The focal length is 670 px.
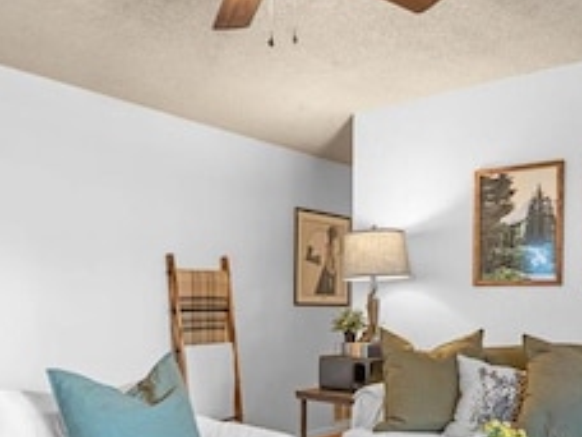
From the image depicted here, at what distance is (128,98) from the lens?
14.2 feet

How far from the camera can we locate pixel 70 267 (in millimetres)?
3980

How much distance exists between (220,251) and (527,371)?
2.57m

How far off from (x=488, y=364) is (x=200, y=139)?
2.65 m

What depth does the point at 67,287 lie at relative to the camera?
3.94 metres

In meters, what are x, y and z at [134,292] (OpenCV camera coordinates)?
(-0.97, 0.50, 4.31)

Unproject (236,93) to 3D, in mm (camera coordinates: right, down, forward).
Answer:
(-303, -703, 4186)

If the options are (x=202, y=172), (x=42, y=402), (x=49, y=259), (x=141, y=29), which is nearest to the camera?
(x=42, y=402)

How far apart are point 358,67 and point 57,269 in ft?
6.59

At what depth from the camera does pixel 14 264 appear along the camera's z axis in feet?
12.2

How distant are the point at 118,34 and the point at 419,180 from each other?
191cm

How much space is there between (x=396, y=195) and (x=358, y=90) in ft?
2.28

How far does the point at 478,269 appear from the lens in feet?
12.6

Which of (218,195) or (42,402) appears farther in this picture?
(218,195)

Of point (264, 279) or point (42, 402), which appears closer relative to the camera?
point (42, 402)

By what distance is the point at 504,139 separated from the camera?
3.85 metres

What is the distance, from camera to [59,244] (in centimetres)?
395

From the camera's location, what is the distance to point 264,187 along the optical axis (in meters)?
5.32

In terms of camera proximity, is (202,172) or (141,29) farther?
(202,172)

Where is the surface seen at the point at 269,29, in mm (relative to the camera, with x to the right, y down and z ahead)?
(-80, -829, 3247)

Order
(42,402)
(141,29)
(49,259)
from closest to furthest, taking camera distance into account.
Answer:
(42,402) → (141,29) → (49,259)

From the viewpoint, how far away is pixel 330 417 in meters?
5.51

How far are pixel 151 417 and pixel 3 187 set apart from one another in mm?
1913
